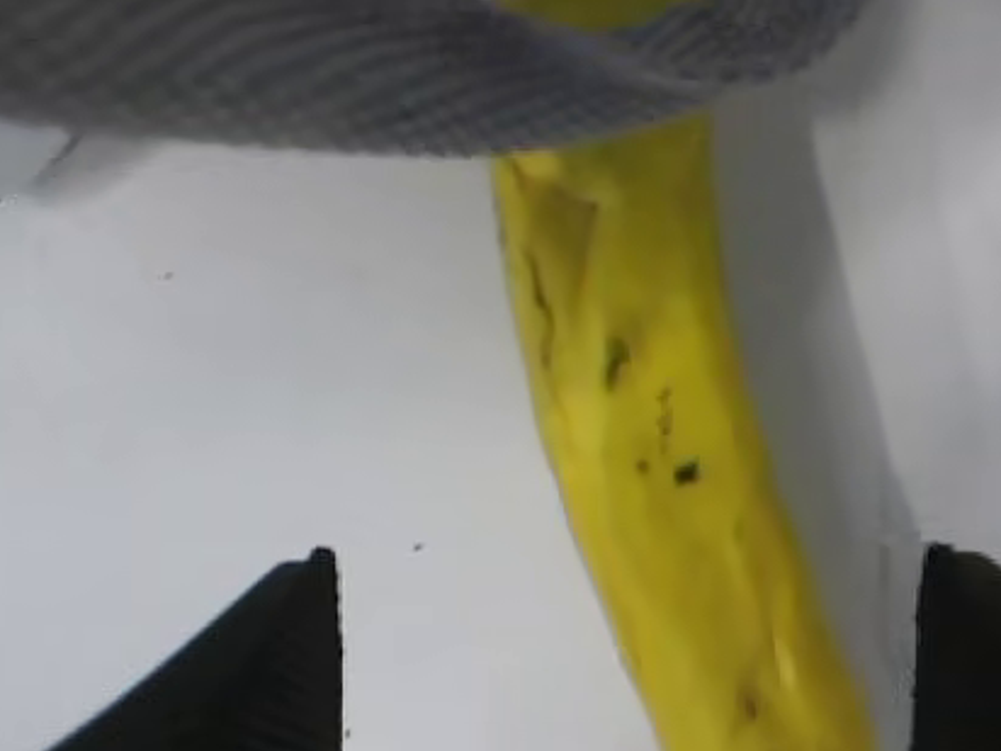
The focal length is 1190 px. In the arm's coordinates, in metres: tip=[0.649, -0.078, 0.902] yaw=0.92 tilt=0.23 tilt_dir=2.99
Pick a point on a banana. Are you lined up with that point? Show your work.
Banana: at (649, 407)
Going straight down, the gripper lands at: (653, 486)
Offset right in the image: about -0.001 m
Offset up in the image: about 0.011 m
Image right, in the arm's axes = (cos(yaw), sin(yaw)) = (cos(0.92), sin(0.92)) = (0.606, 0.796)
Image up, in the arm's axes = (-sin(yaw), cos(yaw)) = (-0.796, 0.606)
Move = offset right * image right + offset up * image up = -0.001 * (0.606, 0.796) + 0.011 * (-0.796, 0.606) = (-0.009, 0.006) m
New position = tip + move = (0.649, -0.078) + (-0.009, 0.006) = (0.640, -0.072) m
Distance to move = sqrt((-0.009)^2 + 0.006^2) = 0.011 m
Lined up (within 0.02 m)? 0.011 < 0.02, so yes
